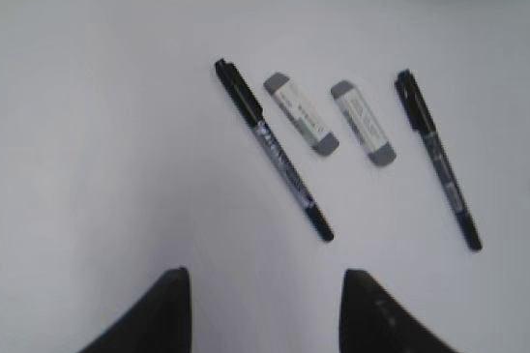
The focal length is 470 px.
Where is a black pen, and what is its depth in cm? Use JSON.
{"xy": [234, 84], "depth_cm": 30.9}
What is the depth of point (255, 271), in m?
0.310
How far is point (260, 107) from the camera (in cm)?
31.5
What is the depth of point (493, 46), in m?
0.378
